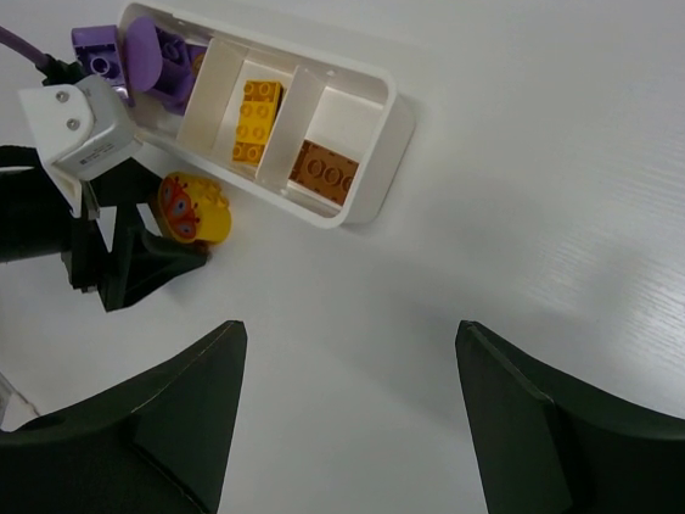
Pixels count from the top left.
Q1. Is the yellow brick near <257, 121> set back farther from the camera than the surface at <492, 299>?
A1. yep

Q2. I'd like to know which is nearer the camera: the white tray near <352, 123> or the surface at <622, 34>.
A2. the surface at <622, 34>

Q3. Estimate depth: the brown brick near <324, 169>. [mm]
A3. approx. 343 millimeters

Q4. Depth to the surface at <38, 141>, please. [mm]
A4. approx. 248 millimeters

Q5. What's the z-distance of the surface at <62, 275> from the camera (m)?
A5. approx. 0.510 meters

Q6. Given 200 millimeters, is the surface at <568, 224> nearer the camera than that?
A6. nope

